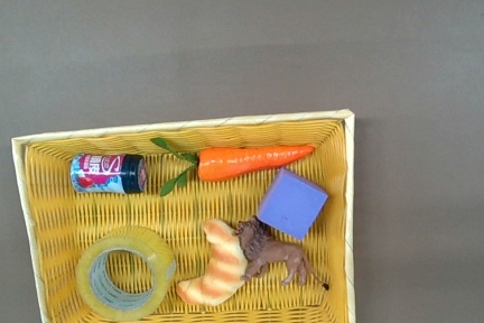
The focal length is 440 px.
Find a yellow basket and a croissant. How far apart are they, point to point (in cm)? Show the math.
Yellow basket: at (270, 320), depth ≈ 56.9 cm
Croissant: at (221, 282), depth ≈ 54.4 cm
Difference across the image ≈ 8.2 cm
Depth difference = 56.9 − 54.4 = 2.5 cm
Distance = √(difference across the image² + depth difference²) = √(8.2² + 2.5²) = 8.6 cm
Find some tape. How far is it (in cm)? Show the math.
Pixel: (118, 304)
Edge pixels: (92, 308), (161, 238)
Size in the image = √((161 − 92)² + (308 − 238)²) = 98 px
True size ≈ 12.0 cm
Distance from the camera = focal length × true size / size in the image = 440 × 12.0 / 98 = 53.9 cm
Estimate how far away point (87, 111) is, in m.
0.549
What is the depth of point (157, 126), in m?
0.484
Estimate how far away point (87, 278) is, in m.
0.528
